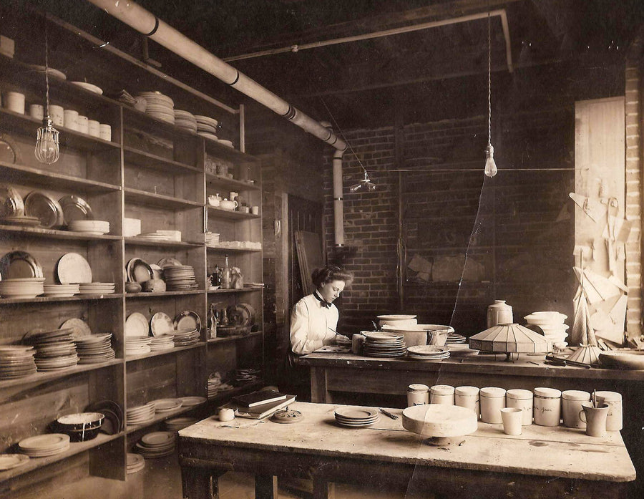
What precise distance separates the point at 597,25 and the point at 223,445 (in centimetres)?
432

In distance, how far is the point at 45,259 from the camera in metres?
3.57

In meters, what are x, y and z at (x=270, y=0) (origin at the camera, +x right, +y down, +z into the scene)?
(-0.40, -1.92, 3.94)

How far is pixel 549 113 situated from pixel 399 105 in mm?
1678

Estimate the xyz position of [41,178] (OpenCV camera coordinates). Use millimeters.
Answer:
(-1864, -471, 3402)

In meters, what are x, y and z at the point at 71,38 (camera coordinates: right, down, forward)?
(-1.84, -1.56, 3.77)

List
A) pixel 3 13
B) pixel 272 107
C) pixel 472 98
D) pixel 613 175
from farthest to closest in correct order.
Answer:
1. pixel 472 98
2. pixel 272 107
3. pixel 613 175
4. pixel 3 13

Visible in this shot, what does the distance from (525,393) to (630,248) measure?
86.9 inches

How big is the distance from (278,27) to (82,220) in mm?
2222

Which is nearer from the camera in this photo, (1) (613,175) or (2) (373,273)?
(1) (613,175)

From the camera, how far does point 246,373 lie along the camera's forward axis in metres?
5.32

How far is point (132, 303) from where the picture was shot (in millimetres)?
4332

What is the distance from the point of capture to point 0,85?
316 centimetres

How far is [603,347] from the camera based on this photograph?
3.72 metres

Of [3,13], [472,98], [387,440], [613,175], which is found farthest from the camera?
[472,98]

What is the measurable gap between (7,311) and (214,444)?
1.95 m

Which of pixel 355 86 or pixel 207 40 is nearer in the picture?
pixel 207 40

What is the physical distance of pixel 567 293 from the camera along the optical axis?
222 inches

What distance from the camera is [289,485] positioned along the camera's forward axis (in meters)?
3.79

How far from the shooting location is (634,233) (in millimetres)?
3938

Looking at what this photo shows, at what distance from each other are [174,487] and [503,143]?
4860 mm

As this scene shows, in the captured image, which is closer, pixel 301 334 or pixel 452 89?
pixel 301 334

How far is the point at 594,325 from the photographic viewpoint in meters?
4.00
